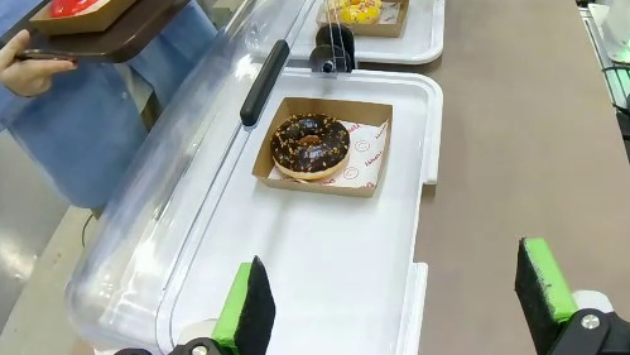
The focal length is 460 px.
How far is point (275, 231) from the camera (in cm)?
46.9
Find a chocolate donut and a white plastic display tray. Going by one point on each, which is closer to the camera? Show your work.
Chocolate donut: at (311, 142), depth: about 54.3 cm
White plastic display tray: at (336, 253), depth: about 45.4 cm
Comparison: 45.4 < 54.3
Closer to the camera: white plastic display tray
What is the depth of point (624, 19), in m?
0.874
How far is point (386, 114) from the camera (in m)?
0.578
